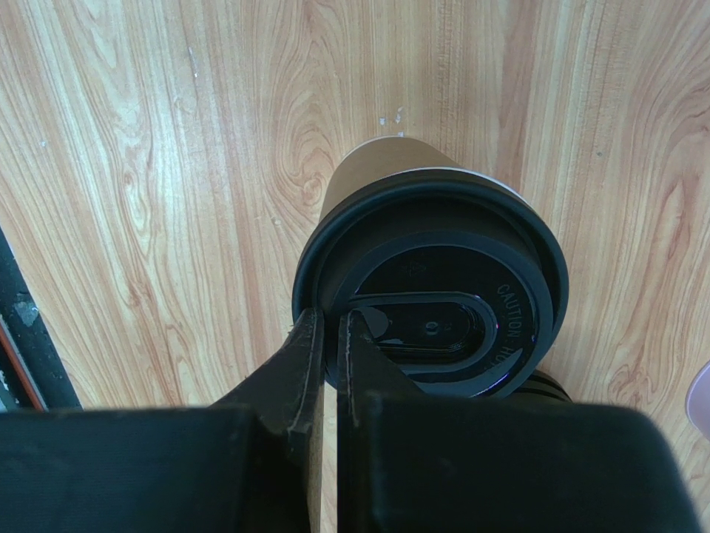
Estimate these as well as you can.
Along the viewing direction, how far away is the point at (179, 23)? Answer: 7.9 in
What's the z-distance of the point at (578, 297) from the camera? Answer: 11.4 in
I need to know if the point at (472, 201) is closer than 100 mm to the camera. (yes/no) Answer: no
